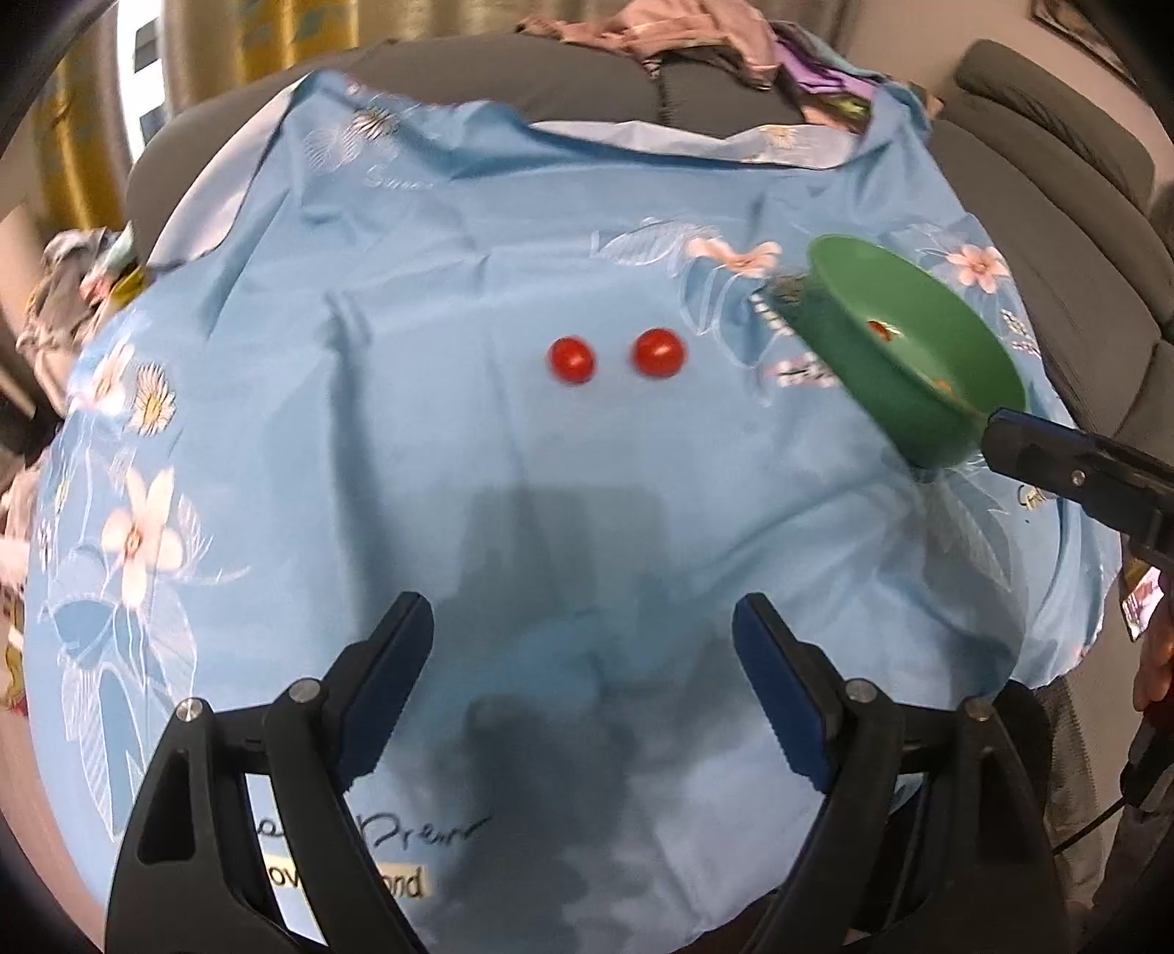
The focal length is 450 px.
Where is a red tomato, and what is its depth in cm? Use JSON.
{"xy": [658, 352], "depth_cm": 25.6}
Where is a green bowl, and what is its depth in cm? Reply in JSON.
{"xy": [902, 343], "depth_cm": 32.6}
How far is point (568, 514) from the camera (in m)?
0.21
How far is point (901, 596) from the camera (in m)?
0.19
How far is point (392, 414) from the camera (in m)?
0.23
